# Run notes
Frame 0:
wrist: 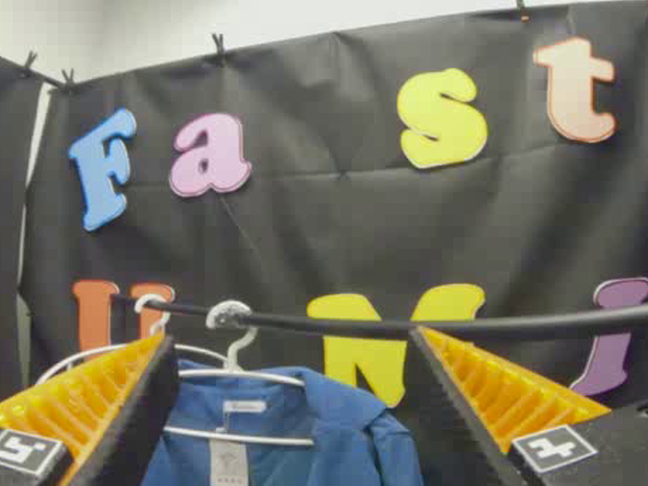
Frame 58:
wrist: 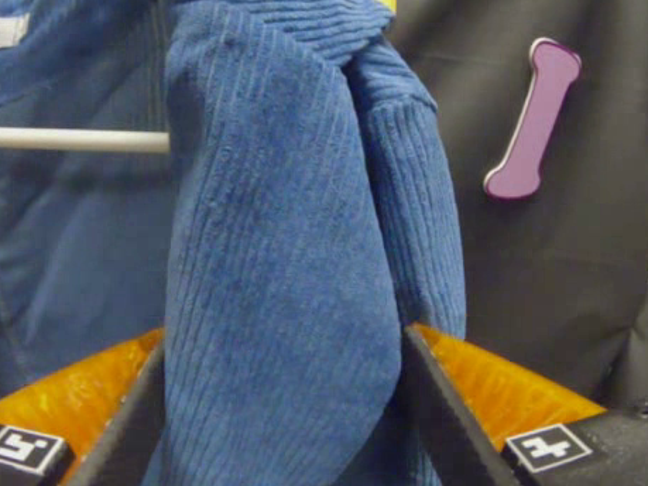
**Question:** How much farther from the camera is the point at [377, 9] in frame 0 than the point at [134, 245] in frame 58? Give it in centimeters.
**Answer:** 142.7 centimetres

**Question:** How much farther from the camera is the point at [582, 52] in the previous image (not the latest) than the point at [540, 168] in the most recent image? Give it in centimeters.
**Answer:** 20.8 centimetres

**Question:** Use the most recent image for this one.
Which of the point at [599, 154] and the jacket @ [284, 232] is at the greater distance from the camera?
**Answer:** The point at [599, 154]

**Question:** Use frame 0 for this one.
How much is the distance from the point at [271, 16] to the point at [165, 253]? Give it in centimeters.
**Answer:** 136.7 centimetres

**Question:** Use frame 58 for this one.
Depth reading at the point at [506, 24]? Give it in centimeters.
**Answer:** 56.2 centimetres

